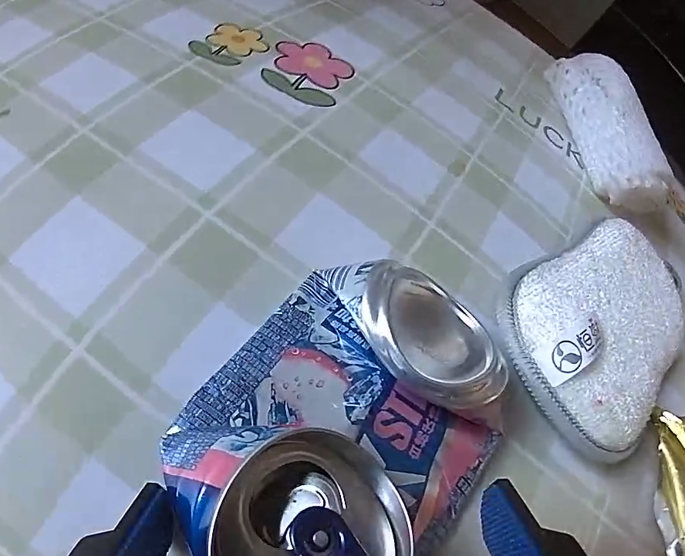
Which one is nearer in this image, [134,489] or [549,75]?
[134,489]

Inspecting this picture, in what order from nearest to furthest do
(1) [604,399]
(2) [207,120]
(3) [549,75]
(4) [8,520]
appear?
(4) [8,520] < (1) [604,399] < (2) [207,120] < (3) [549,75]

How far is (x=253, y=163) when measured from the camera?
0.590 ft

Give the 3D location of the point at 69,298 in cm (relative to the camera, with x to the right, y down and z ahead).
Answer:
(-8.4, 0.4, 13.0)

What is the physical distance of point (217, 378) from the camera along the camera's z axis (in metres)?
0.134

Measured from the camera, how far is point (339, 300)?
150 millimetres

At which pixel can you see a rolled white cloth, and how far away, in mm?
[606,131], 253 mm

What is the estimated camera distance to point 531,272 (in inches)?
7.59

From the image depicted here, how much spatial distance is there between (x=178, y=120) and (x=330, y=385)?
123 mm

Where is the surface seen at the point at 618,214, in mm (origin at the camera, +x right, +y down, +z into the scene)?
(180, -48, 274)

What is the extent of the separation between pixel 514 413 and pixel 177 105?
18.3 cm

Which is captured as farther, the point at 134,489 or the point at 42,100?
the point at 42,100

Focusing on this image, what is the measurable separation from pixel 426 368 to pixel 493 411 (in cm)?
3.7

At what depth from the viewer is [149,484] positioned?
0.330 ft

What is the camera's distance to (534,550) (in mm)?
77

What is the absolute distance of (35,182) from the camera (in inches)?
5.67

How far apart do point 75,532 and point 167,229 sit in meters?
0.100

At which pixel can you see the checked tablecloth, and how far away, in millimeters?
[82,170], 153 millimeters

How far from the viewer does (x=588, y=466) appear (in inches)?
6.69
